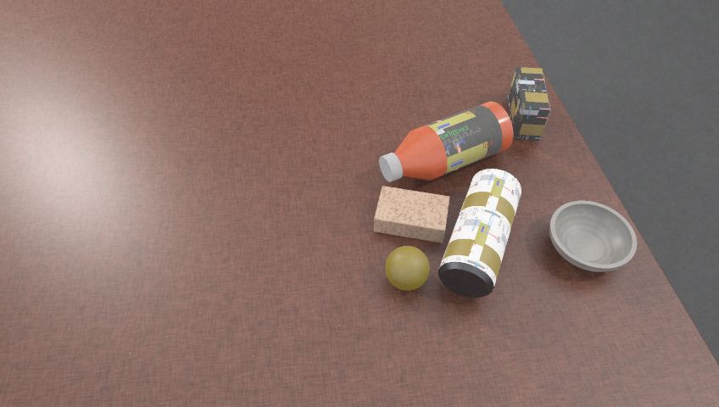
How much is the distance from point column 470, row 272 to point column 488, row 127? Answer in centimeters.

18.8 cm

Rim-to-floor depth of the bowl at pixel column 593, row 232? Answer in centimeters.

2.3 cm

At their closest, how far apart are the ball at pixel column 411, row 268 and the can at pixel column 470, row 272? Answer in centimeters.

0.8 cm

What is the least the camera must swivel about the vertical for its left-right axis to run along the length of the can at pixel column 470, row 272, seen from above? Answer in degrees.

67°

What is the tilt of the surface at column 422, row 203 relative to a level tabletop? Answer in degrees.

0°

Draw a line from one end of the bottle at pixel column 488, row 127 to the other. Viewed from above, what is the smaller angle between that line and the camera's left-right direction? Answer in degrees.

27°

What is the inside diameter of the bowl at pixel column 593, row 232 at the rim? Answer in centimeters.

7.5 cm

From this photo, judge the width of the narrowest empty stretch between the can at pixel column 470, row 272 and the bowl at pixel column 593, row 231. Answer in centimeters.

3.5 cm

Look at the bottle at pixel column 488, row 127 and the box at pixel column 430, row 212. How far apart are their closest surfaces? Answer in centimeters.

0.7 cm

